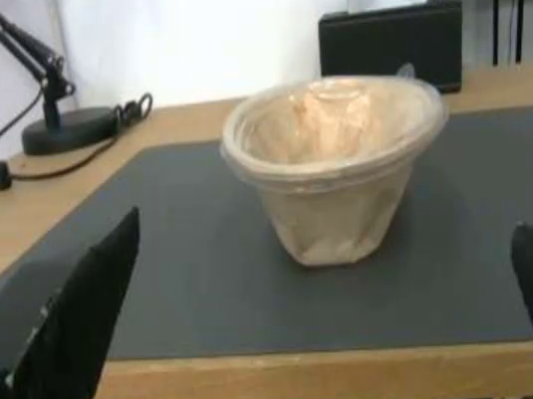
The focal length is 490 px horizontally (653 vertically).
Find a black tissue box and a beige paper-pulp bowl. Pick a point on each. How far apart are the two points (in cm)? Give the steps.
Black tissue box: at (362, 43), depth: about 67.4 cm
Beige paper-pulp bowl: at (302, 147), depth: about 40.3 cm
Gap in the image plane: about 17.5 cm
Depth gap = 67.4 - 40.3 = 27.1 cm
Total distance = sqrt(gap in the image plane^2 + depth gap^2) = sqrt(17.5^2 + 27.1^2) = 32.3 cm
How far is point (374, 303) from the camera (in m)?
0.288
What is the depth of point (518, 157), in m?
0.441
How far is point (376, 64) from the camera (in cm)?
68.0
